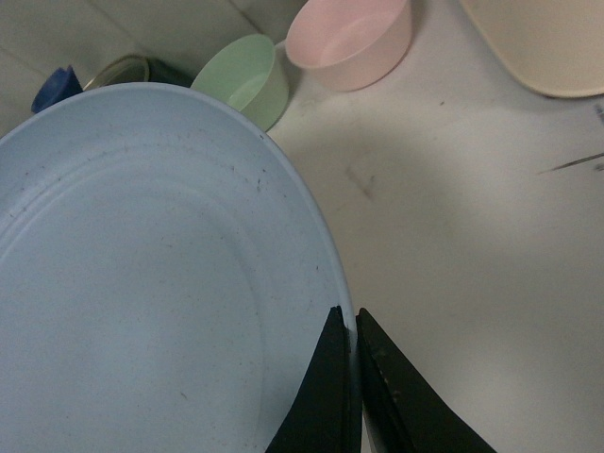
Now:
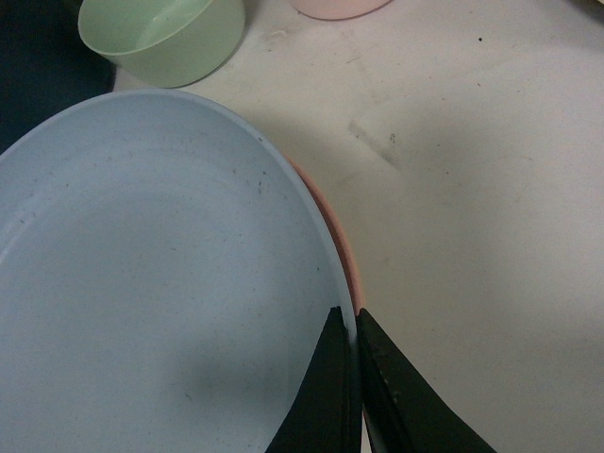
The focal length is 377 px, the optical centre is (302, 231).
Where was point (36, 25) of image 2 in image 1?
hidden
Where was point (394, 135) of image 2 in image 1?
[373, 176]
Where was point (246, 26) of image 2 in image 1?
[289, 98]
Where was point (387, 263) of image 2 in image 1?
[356, 267]
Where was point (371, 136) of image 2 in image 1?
[359, 177]
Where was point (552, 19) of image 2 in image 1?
[494, 86]
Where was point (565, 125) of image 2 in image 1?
[490, 168]
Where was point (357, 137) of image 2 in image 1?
[349, 178]
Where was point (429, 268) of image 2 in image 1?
[383, 271]
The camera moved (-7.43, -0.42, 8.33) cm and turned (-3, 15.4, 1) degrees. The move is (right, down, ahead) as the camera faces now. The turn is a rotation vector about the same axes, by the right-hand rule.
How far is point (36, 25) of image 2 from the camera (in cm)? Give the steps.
Same point in image 1: hidden, so can't triangulate
Estimated depth ≈ 23.2 cm
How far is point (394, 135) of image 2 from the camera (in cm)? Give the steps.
Same point in image 1: (373, 176)
Lens distortion: small
Corrected for the turn = (373, 176) rotated by (3, -15.4, -1) degrees = (270, 156)
Shift in x = 270 - 394 = -124 px
Pixels from centre = 270 - 302 = -32 px
Depth = (focal length × move right - pixels from centre × move ahead) / shift = (377 × (-7.43) - (-32) × 8.33) / (-124) = (-2801.11 - (-266.56)) / (-124) = -2534.55 / (-124) = 20.4 cm
